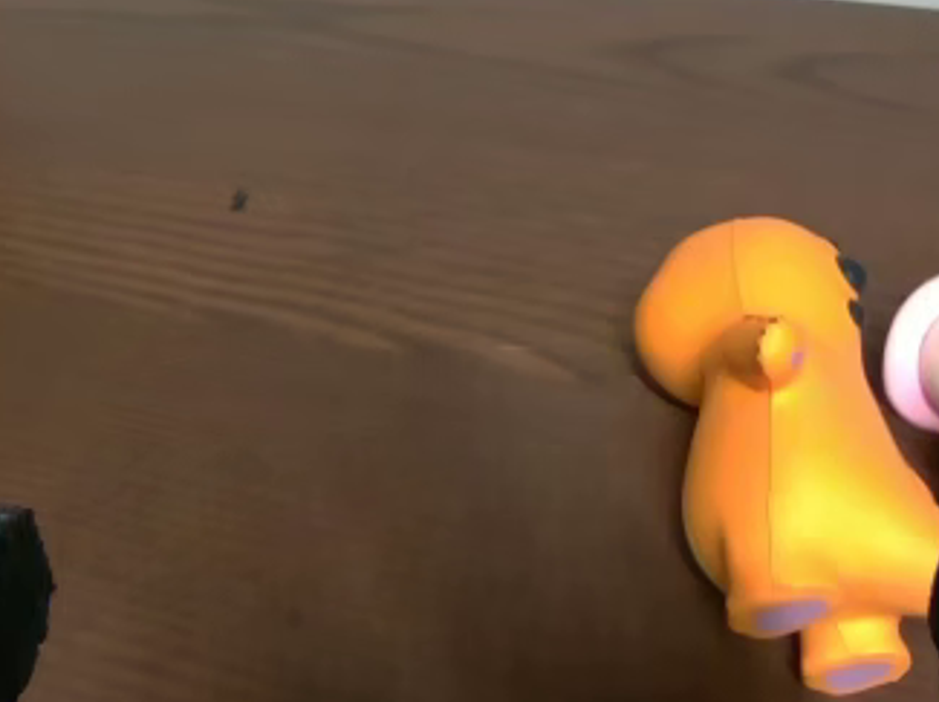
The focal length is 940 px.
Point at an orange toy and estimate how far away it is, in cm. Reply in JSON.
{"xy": [819, 524], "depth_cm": 22.3}
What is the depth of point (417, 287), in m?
0.363
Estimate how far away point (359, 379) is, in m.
0.324
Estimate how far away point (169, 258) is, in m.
0.374
